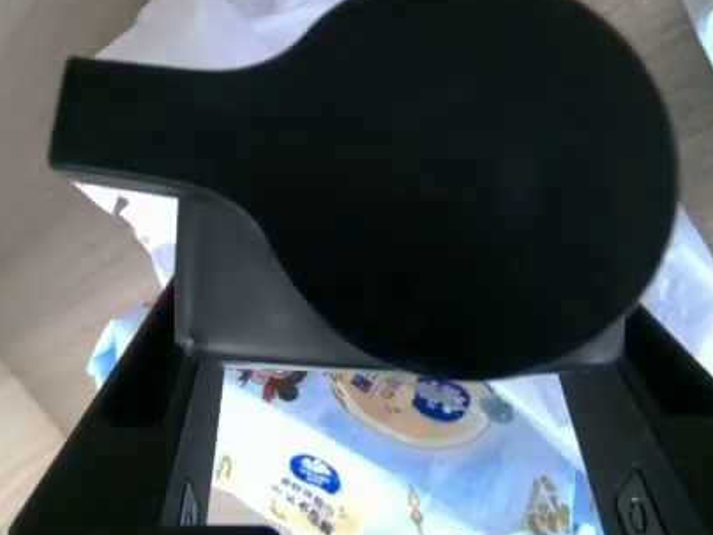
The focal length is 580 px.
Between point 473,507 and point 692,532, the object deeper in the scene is point 473,507.
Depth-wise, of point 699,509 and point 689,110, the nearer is point 699,509.
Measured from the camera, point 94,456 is 7.3 cm away.
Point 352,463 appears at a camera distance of 23.1 cm.
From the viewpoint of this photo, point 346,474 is 23.3 cm away.
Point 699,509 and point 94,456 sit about 7.6 cm from each other.
